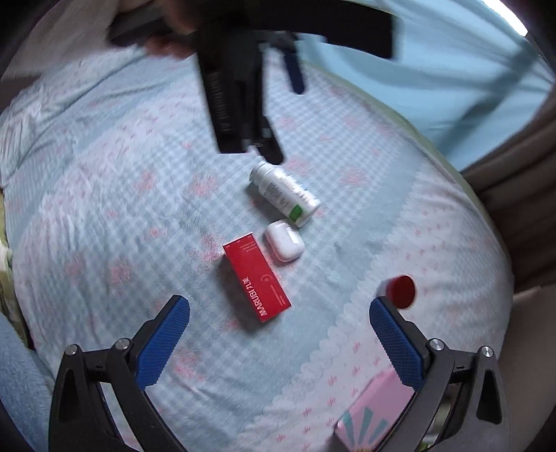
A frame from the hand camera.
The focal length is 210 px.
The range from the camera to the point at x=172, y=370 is 204 mm.
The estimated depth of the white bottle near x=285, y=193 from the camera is 278 mm.
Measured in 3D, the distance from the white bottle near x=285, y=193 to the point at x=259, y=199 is 45 mm.
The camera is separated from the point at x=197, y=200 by 287 mm.
